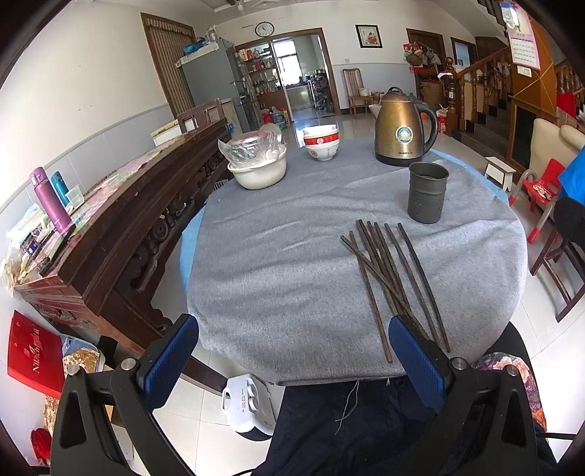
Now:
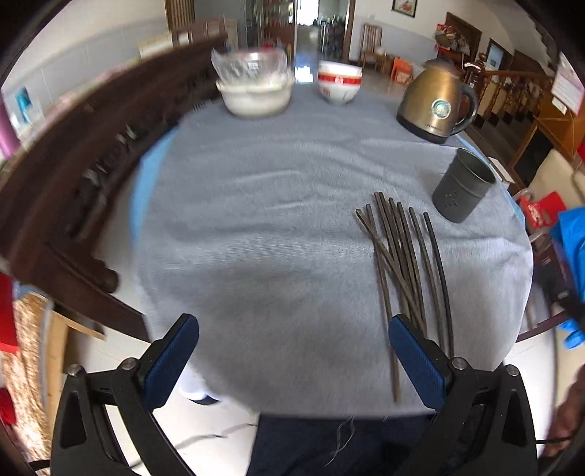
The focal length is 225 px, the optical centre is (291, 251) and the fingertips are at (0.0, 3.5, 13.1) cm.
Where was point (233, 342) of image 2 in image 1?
[260, 335]
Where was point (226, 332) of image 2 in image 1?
[256, 330]
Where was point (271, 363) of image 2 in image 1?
[287, 344]
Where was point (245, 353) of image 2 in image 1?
[269, 341]
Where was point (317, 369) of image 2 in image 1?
[321, 344]
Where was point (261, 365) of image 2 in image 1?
[280, 347]
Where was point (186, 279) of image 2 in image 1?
[226, 303]
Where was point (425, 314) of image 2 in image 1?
[407, 296]
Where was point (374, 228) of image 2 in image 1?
[356, 245]
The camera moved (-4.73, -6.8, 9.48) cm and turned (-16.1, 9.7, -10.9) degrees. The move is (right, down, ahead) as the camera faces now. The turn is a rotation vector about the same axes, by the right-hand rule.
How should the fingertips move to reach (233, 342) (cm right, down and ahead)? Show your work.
Same point in image 1: (260, 335)
Lens distortion: small
Without the rotation = (260, 335) rotated by (16.1, -9.7, 10.9) degrees = (213, 260)
Parallax in y = 260 - 342 = -82 px
Pixels from centre = 260 - 251 = 9 px
Depth = (focal length * move down - pixels from centre * move ahead) / parallax = (225 * (-6.8) - 9 * 9.48) / (-82) = (-1530 - 85.32) / (-82) = -1615.32 / (-82) = 19.7 cm
Right of the camera ~ -5.6 cm
Down from the camera ~ 8.6 cm
From the fingertips = (right, down, depth) - fingertips = (-5.6, 8.6, 19.7) - (0.0, 3.5, 13.1) = (-5.6, 5.1, 6.6) cm
Between the fingers? no
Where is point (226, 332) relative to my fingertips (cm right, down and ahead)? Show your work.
Same point in image 1: (256, 330)
Lens distortion: small
Without the rotation = (256, 330) rotated by (16.1, -9.7, 10.9) degrees = (210, 255)
Parallax in y = 255 - 332 = -77 px
Pixels from centre = 255 - 251 = 4 px
Depth = (focal length * move down - pixels from centre * move ahead) / parallax = (225 * (-6.8) - 4 * 9.48) / (-77) = (-1530 - 37.92) / (-77) = -1567.92 / (-77) = 20.4 cm
Right of the camera ~ -6.4 cm
Down from the camera ~ 7.9 cm
From the fingertips = (right, down, depth) - fingertips = (-6.4, 7.9, 20.4) - (0.0, 3.5, 13.1) = (-6.4, 4.4, 7.3) cm
Between the fingers? no
